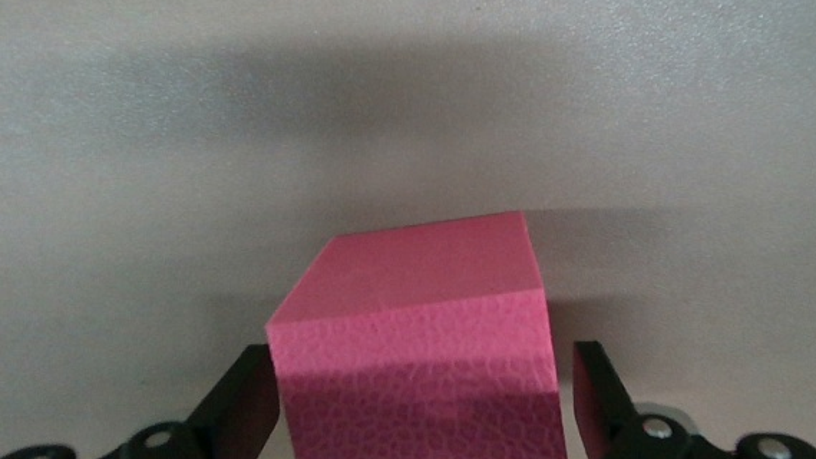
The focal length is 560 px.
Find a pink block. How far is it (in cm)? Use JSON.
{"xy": [409, 337], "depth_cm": 11.8}
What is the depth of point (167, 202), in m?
0.176
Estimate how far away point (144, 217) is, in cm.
17.7
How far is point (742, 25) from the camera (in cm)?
15.6
